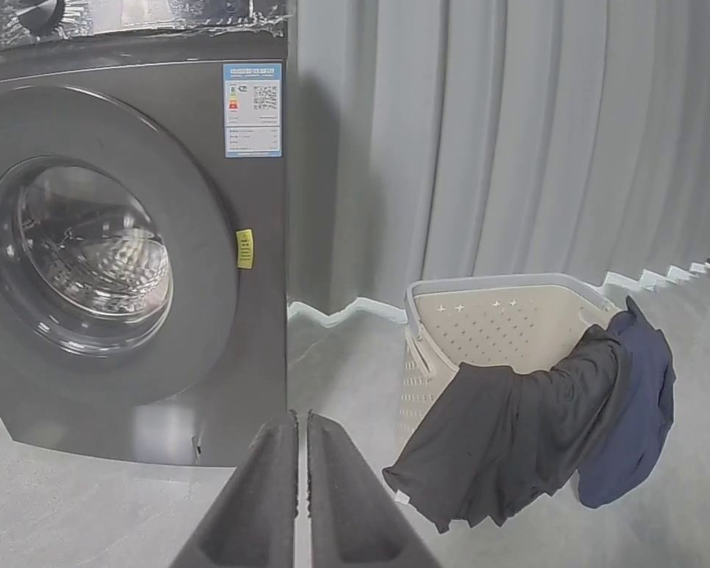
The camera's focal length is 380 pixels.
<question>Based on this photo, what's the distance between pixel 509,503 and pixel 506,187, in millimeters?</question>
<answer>My estimate is 922 millimeters.</answer>
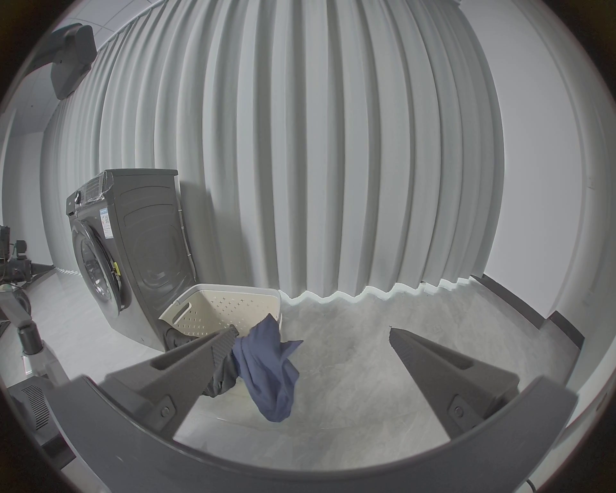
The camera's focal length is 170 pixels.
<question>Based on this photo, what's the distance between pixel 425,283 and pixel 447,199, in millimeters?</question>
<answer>My estimate is 636 millimeters.</answer>
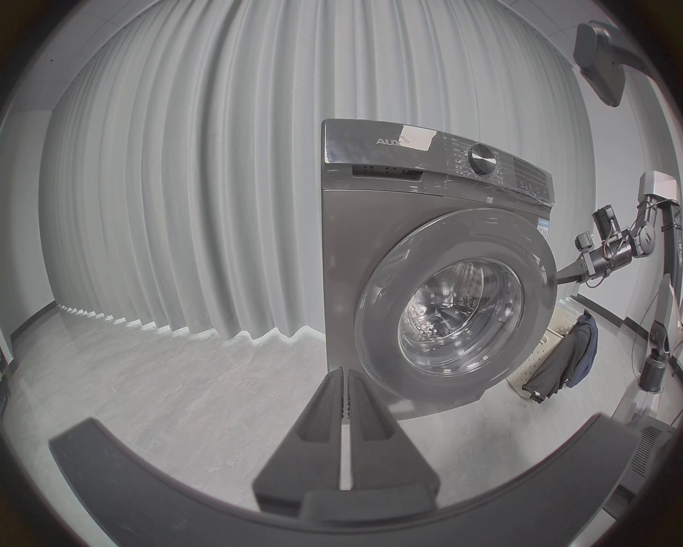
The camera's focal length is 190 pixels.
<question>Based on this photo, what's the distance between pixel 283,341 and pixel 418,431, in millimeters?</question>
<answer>My estimate is 787 millimeters.</answer>
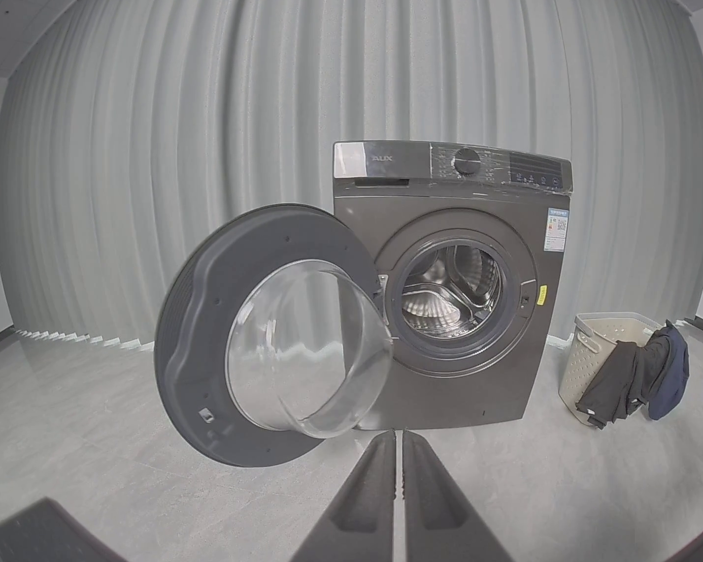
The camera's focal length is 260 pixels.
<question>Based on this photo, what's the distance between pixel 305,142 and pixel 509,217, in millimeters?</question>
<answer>My estimate is 886 millimeters.</answer>
